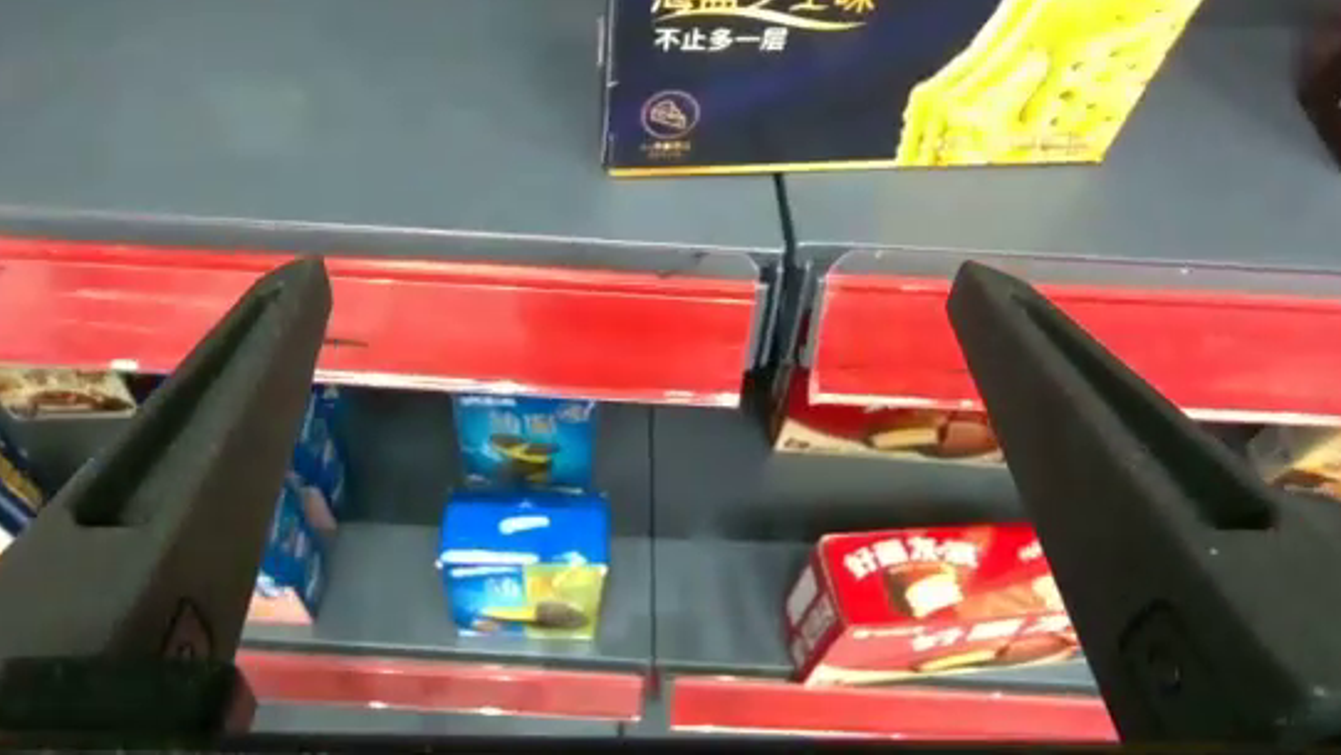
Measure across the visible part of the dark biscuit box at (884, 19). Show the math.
Real span ≈ 16.0 cm
Edges: (607, 19), (1188, 19)
Span in the image = 1188 − 607 = 581 px
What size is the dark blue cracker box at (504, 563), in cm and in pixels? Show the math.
Real span ≈ 9.5 cm
Edges: (438, 562), (607, 566)
Span in the image = √((607 − 438)² + (566 − 562)²) = 169 px
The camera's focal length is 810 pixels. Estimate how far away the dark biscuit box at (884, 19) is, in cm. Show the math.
Distance = focal length × real span / span in the image = 810 × 16.0 / 581 = 22.3 cm
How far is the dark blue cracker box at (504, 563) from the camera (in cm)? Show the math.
Distance = focal length × real span / span in the image = 810 × 9.5 / 169 = 45.5 cm
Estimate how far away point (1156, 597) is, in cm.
7.8
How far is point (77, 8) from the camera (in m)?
0.302
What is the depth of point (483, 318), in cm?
23.5
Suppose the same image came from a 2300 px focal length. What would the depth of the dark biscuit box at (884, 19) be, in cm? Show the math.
Distance = focal length × real span / span in the image = 2300 × 16.0 / 581 = 63.3 cm
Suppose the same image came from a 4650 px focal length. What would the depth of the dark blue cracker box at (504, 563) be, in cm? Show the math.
Distance = focal length × real span / span in the image = 4650 × 9.5 / 169 = 261.4 cm
